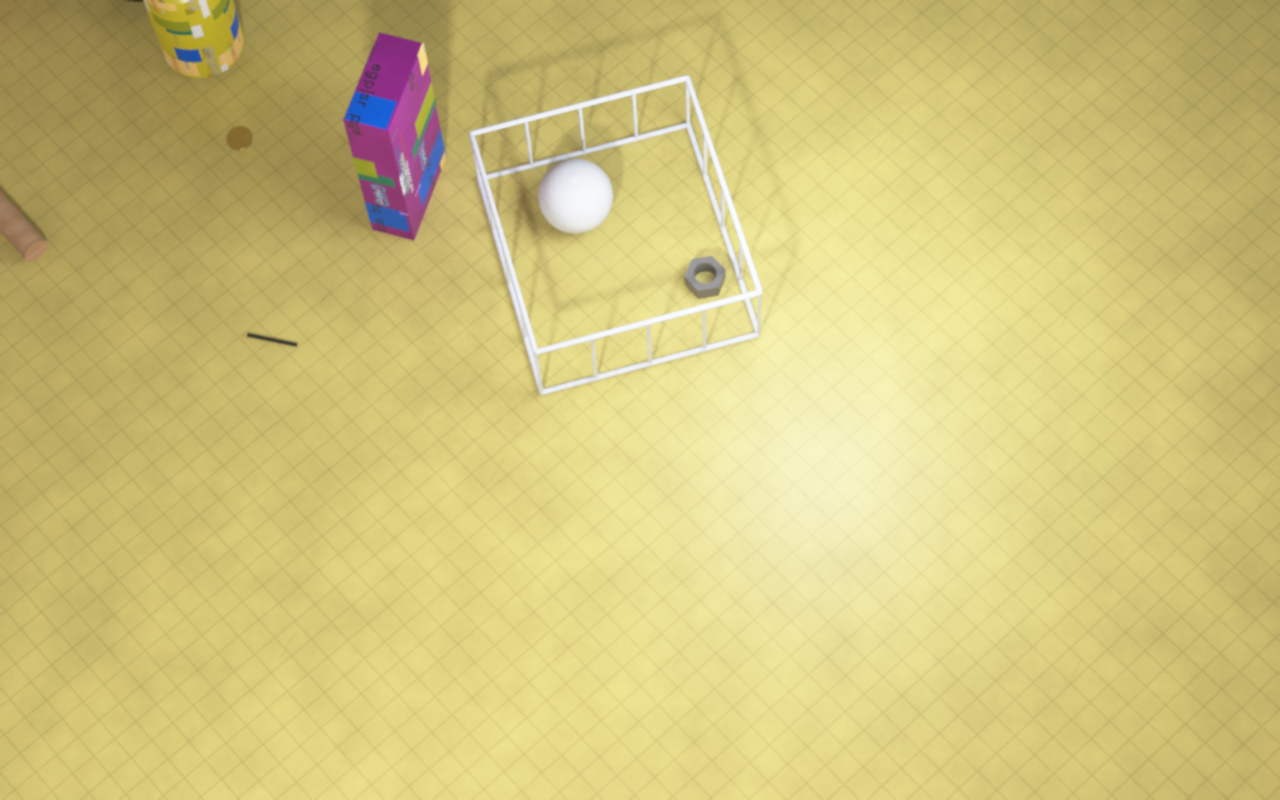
the box at (395,135) camera range ... 2.15 m.
the coin at (239,138) distance to camera ... 2.35 m.
the ball at (575,196) depth value ... 2.25 m.
the surface at (697,271) depth ... 2.28 m.
the nut at (705,267) distance to camera ... 2.27 m.
